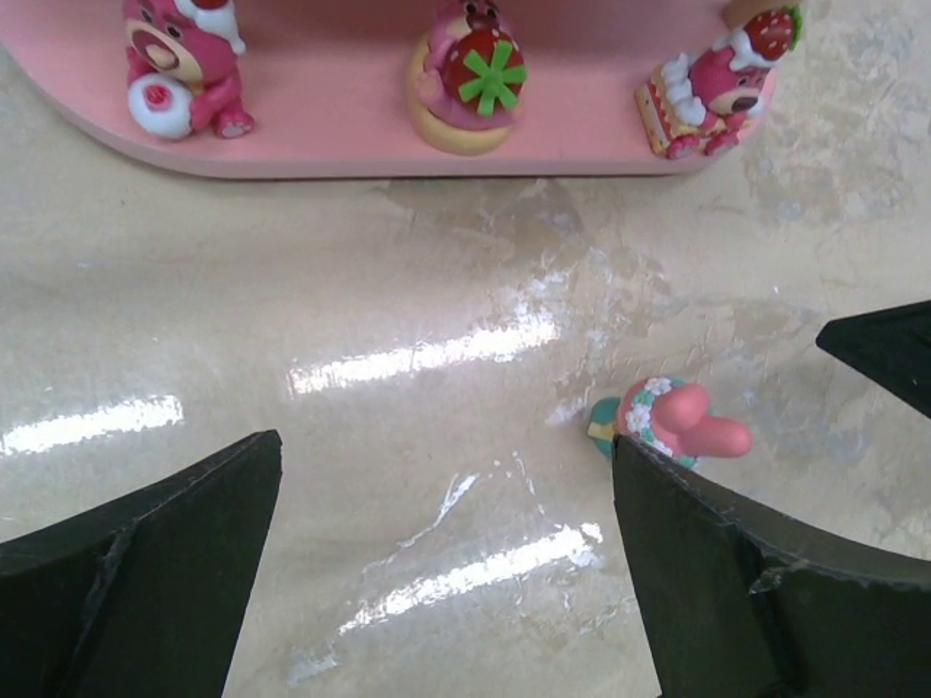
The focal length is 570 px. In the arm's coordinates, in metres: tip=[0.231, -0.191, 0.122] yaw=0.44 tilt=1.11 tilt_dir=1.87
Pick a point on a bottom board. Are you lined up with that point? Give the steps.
Bottom board: pixel (335, 124)
Going straight down, the gripper lands at: (386, 466)
Offset right in the picture ≈ -0.032 m
Offset up in the picture ≈ 0.144 m
Picture right, in the arm's axes = (cos(yaw), sin(yaw)) = (cos(0.44), sin(0.44)) = (0.905, 0.426)
Picture up, in the arm's axes = (-sin(yaw), cos(yaw)) = (-0.426, 0.905)
Move = offset right × picture right + offset up × picture up = -0.032 × (0.905, 0.426) + 0.144 × (-0.426, 0.905) = (-0.090, 0.117) m
Goal = tip + move = (0.231, -0.191) + (-0.090, 0.117) = (0.141, -0.074) m
Distance to move = √((-0.090)² + 0.117²) = 0.148 m
Lined up (within 0.02 m)? 0.148 ≥ 0.02, so no
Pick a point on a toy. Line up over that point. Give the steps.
Toy: pixel (669, 422)
Going straight down, the gripper lands at: (386, 466)
Offset right in the picture ≈ 0.108 m
Offset up in the picture ≈ 0.016 m
Picture right, in the arm's axes = (cos(yaw), sin(yaw)) = (cos(0.44), sin(0.44)) = (0.905, 0.426)
Picture up, in the arm's axes = (-sin(yaw), cos(yaw)) = (-0.426, 0.905)
Move = offset right × picture right + offset up × picture up = 0.108 × (0.905, 0.426) + 0.016 × (-0.426, 0.905) = (0.091, 0.060) m
Goal = tip + move = (0.231, -0.191) + (0.091, 0.060) = (0.322, -0.131) m
Distance to move = √(0.091² + 0.060²) = 0.109 m
Lined up before the move (within 0.02 m)? 0.109 ≥ 0.02, so no
